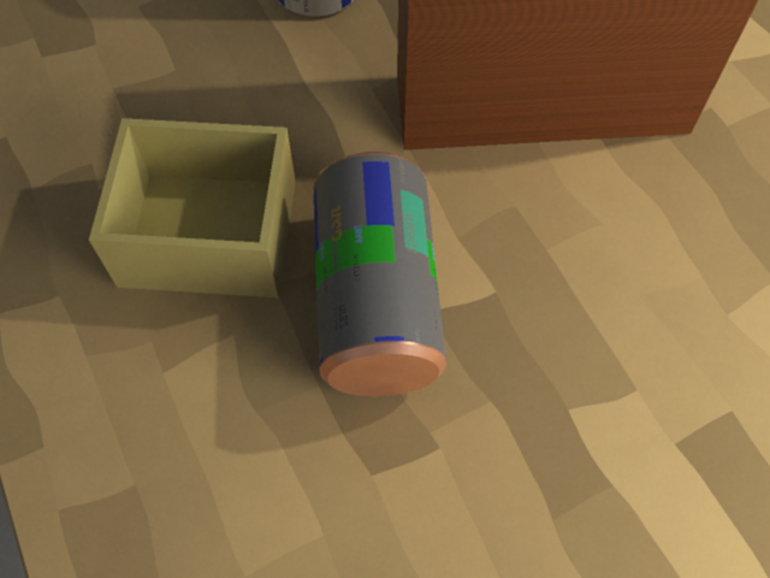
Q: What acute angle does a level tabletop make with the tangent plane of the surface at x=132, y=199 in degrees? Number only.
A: 90
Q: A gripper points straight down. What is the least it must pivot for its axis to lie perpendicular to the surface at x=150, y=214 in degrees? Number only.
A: 0
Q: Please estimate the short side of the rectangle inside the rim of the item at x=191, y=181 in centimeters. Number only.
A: 7.3
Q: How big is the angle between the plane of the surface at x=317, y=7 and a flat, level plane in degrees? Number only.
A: 90
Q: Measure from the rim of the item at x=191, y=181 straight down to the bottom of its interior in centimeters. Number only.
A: 5.0
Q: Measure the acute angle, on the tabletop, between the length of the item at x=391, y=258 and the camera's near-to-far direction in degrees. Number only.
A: 4
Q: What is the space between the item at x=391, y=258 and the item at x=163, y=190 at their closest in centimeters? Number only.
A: 1.7
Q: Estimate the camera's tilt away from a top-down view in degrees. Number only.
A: 28
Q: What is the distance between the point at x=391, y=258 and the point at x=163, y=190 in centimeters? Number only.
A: 17.5
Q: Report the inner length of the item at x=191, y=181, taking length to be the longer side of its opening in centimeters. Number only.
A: 8.7
